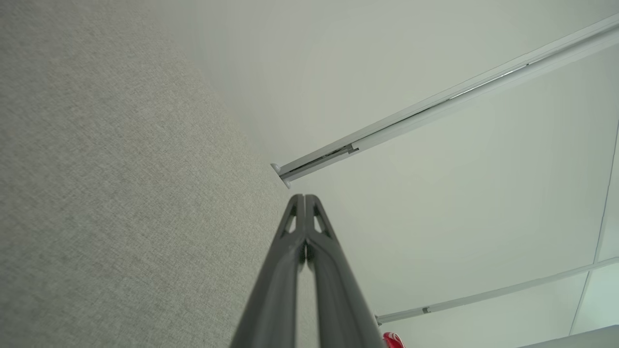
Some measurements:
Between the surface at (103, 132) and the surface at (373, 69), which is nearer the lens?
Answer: Looks like the surface at (103, 132).
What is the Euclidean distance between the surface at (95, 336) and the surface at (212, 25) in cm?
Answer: Looks like 68.8 centimetres.
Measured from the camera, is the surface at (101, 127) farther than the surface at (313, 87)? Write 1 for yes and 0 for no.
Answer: 0
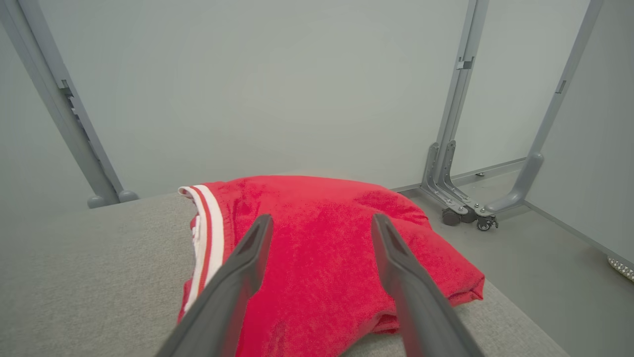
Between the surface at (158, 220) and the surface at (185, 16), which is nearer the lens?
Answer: Looks like the surface at (158, 220).
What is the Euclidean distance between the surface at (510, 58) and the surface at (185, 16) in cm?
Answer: Looks like 95.2 centimetres.
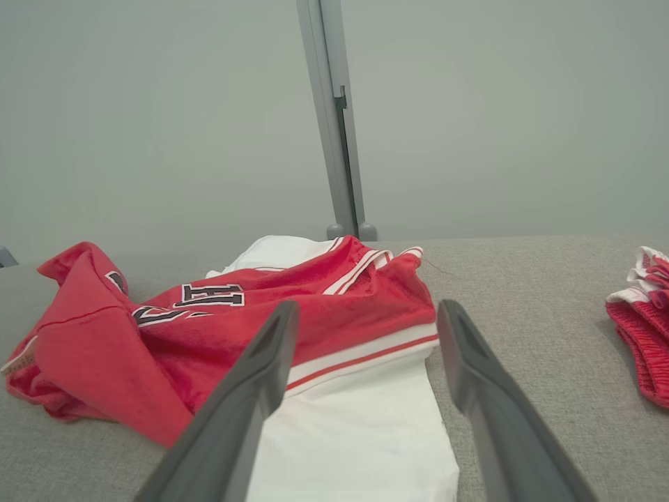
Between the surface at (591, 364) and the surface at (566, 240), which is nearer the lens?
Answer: Looks like the surface at (591, 364).
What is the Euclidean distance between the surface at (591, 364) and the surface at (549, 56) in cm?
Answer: Looks like 53.2 centimetres.
